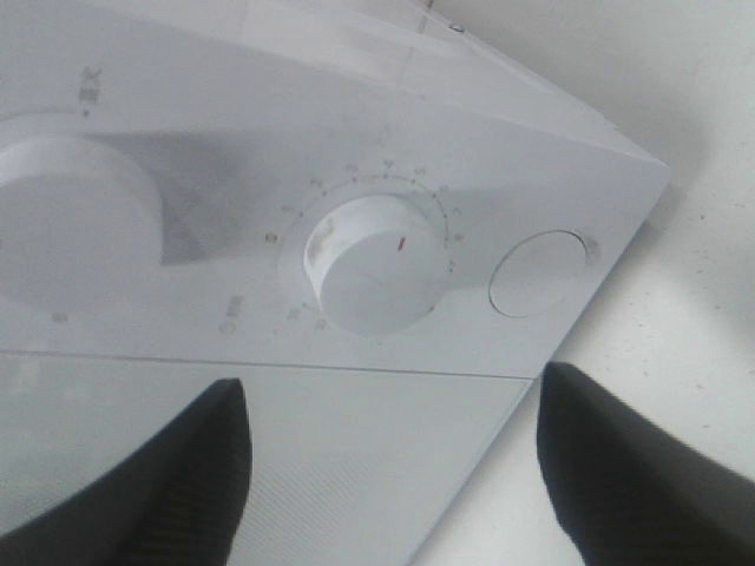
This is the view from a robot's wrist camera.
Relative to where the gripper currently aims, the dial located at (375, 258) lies 5 mm to the left and 26 mm up.
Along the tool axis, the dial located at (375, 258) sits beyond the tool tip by 44 mm.
